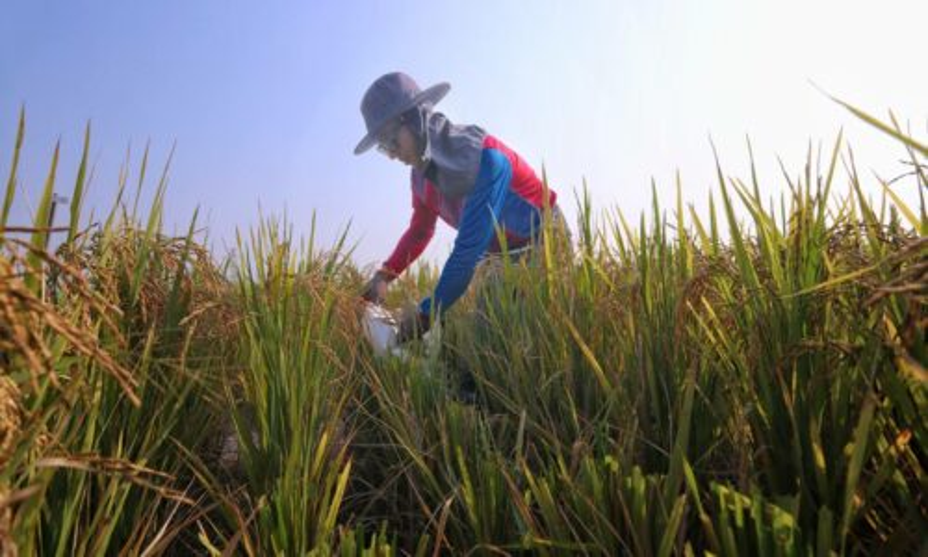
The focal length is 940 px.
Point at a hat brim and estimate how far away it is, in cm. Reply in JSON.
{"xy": [416, 101], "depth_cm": 295.9}
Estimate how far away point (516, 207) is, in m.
3.105
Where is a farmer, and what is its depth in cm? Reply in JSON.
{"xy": [450, 192], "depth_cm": 312.9}
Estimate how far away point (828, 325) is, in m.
1.507
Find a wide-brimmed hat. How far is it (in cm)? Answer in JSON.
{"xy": [392, 103], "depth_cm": 298.1}
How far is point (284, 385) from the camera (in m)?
1.687
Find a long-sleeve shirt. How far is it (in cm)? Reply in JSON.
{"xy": [474, 220], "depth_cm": 277.2}
